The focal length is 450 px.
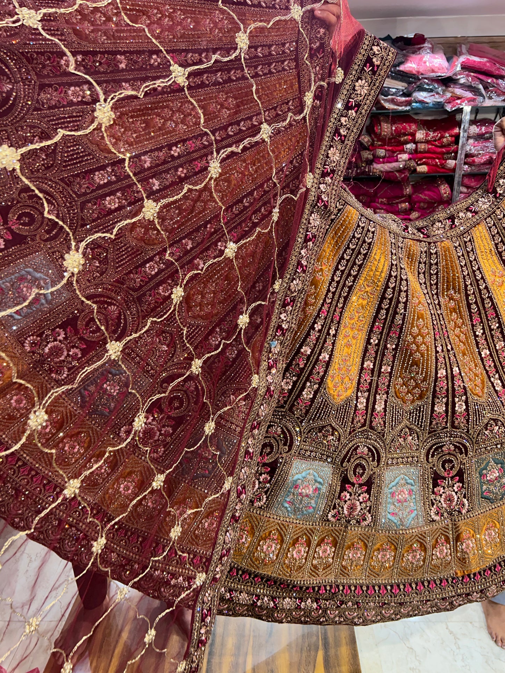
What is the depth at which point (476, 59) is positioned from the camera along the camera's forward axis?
1.72 meters

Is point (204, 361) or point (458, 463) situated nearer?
point (204, 361)

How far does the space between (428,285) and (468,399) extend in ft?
0.85

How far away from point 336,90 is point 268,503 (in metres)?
0.73

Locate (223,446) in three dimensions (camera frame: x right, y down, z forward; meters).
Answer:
(-0.04, 0.17, 0.70)

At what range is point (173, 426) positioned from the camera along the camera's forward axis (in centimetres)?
62

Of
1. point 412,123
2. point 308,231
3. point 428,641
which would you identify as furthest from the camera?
point 412,123

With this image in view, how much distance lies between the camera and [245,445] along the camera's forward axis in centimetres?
73

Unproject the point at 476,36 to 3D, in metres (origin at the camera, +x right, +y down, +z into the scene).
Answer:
(0.90, -1.21, 1.82)

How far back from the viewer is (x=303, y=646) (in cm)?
106

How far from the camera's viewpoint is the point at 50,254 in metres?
0.47

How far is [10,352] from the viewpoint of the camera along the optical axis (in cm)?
46

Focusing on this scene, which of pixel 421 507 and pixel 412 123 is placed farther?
pixel 412 123

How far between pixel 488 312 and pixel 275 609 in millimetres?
778

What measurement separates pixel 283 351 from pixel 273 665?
2.49ft

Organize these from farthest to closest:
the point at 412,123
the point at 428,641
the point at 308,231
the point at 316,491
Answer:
the point at 412,123
the point at 428,641
the point at 316,491
the point at 308,231

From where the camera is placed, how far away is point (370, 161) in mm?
1898

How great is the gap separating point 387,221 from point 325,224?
8.0 inches

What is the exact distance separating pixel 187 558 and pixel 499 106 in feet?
6.50

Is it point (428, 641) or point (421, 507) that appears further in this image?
point (428, 641)

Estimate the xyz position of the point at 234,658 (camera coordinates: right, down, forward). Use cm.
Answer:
(-4, 73, 102)

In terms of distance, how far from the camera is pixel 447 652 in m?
1.11

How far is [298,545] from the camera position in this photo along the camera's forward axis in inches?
34.4
